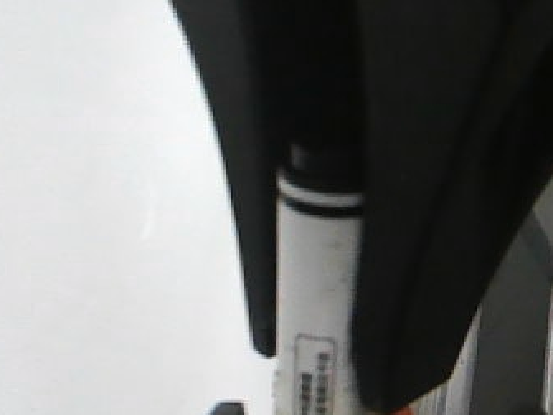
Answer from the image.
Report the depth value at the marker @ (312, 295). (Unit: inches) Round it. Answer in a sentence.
Measured from the camera, the marker @ (312, 295) is 4 inches away.

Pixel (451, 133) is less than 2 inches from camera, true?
no

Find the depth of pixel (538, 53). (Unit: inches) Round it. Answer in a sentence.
The distance from the camera to pixel (538, 53) is 3 inches.

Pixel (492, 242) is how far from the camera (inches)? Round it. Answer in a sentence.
Pixel (492, 242) sits 4 inches from the camera.

